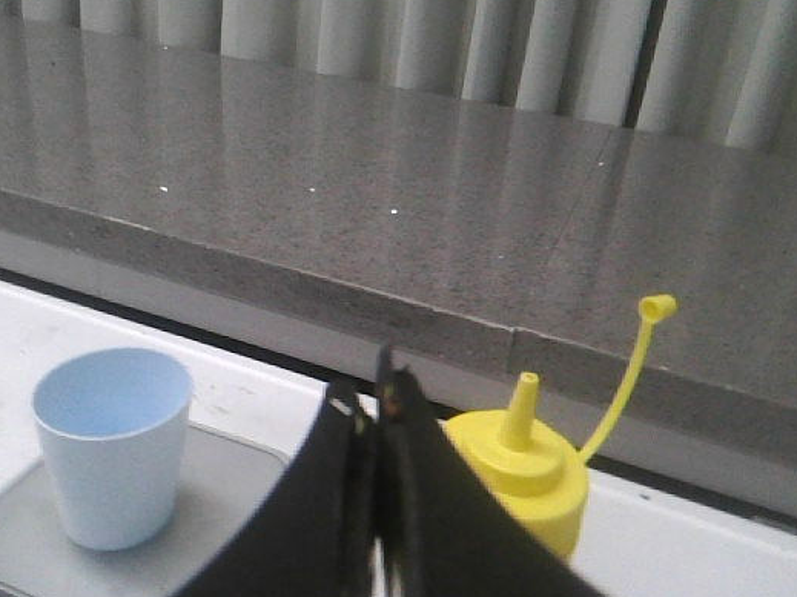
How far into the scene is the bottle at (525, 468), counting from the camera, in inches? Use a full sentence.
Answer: The camera sees the bottle at (525, 468) at a depth of 10.8 inches.
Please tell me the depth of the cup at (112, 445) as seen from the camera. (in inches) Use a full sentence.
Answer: The distance from the camera to the cup at (112, 445) is 13.4 inches.
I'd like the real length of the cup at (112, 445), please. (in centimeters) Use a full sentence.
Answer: End to end, the cup at (112, 445) spans about 9.9 centimeters.
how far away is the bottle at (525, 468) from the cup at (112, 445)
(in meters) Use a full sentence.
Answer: The direct distance between the cup at (112, 445) and the bottle at (525, 468) works out to 0.183 meters.
